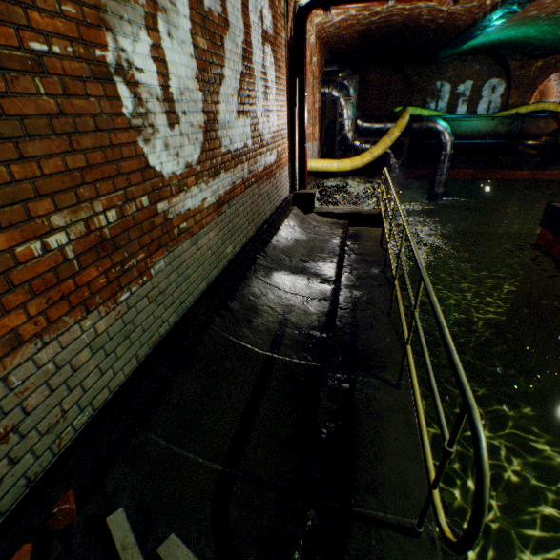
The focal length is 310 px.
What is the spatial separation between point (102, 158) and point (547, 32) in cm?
1671

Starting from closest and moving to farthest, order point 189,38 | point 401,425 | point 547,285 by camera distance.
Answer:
point 401,425
point 189,38
point 547,285

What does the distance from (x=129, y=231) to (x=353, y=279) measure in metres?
3.62

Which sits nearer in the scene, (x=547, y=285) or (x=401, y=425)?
(x=401, y=425)

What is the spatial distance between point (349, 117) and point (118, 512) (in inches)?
508

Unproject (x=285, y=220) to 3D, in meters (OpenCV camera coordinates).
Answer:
(0.13, -1.23, 6.40)

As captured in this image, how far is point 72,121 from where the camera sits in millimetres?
1794

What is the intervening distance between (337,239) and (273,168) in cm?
189

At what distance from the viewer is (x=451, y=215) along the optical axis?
18251 millimetres

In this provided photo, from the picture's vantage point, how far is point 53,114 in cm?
168

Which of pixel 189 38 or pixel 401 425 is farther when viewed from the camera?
pixel 189 38

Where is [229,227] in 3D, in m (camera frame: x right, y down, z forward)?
(-0.66, -0.69, 4.08)

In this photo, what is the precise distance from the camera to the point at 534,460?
22.5ft

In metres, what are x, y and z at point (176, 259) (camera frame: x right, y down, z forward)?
(-0.97, -0.19, 2.92)

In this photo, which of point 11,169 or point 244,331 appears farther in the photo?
point 244,331

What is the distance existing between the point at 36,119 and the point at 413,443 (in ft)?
10.9

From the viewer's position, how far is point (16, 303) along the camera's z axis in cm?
156

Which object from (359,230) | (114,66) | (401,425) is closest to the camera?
(114,66)

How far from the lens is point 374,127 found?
12.3 meters

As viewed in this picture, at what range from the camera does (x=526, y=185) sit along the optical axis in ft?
54.6

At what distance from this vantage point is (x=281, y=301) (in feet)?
13.6

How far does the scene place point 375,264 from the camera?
5.47m

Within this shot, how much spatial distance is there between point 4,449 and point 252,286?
114 inches
